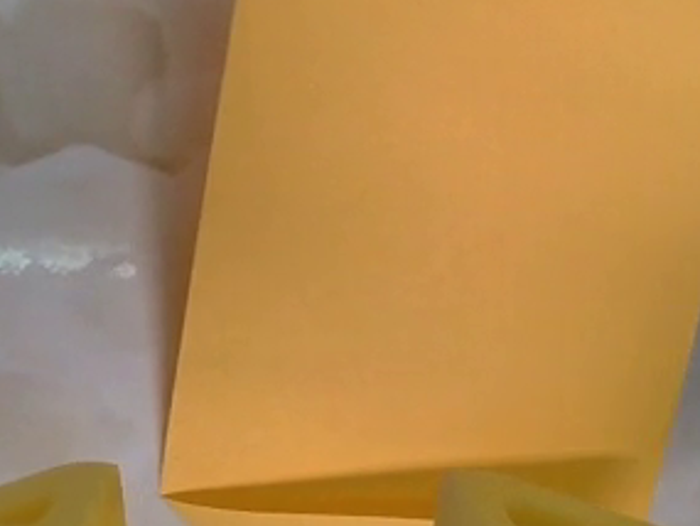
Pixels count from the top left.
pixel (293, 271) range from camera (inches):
6
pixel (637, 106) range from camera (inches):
6
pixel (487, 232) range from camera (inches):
6
